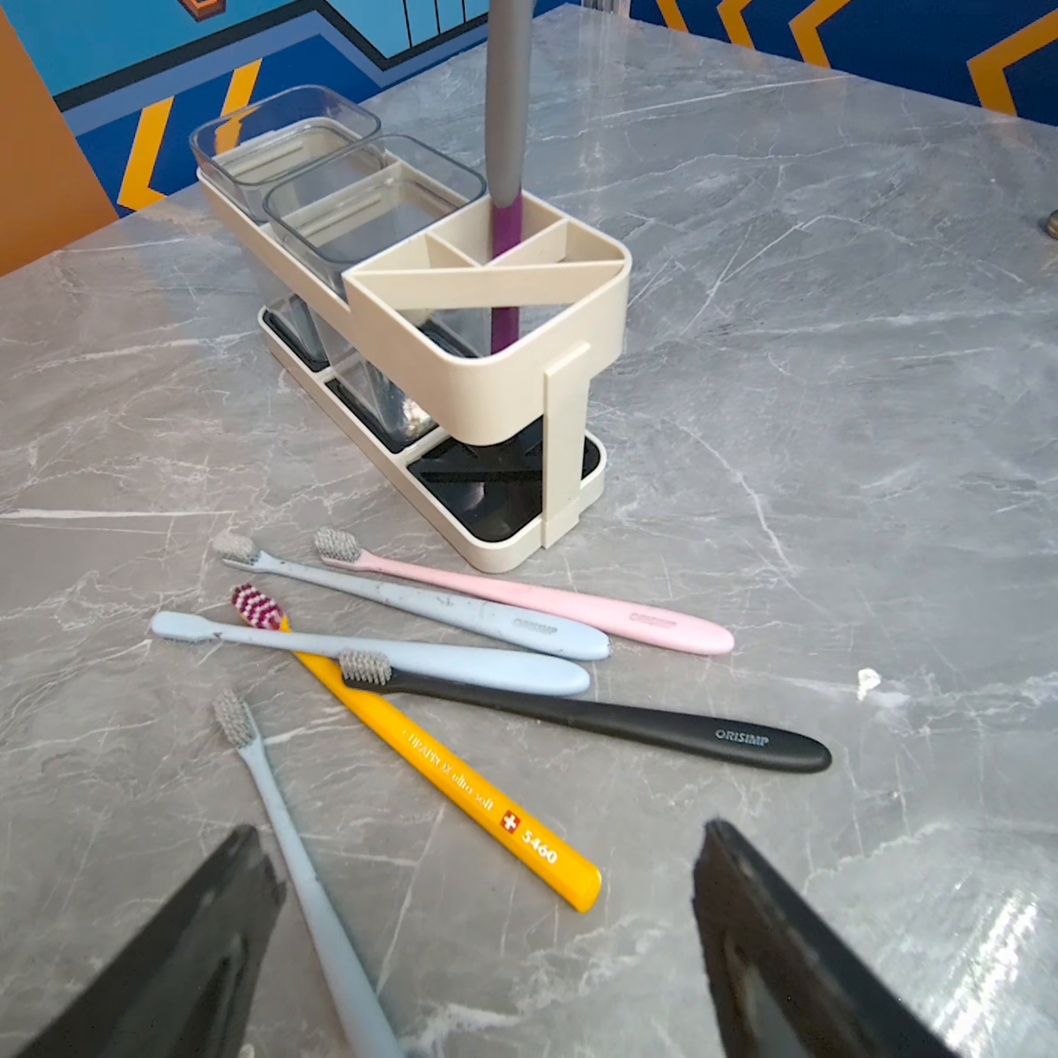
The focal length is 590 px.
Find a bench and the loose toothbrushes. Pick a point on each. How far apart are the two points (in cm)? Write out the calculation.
Bench: pixel (941, 548), depth ~ 25.8 cm
Loose toothbrushes: pixel (436, 659), depth ~ 24.0 cm
Gap in the image plane ~ 22.2 cm
Depth gap = 25.8 - 24.0 = 1.8 cm
Total distance = sqrt(gap in the image plane**2 + depth gap**2) = sqrt(22.2**2 + 1.8**2) = 22.3 cm
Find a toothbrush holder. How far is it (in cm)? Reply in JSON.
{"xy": [483, 376], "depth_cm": 18.4}
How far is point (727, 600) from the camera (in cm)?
25.4
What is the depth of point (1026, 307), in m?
0.34
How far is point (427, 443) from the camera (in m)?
0.29
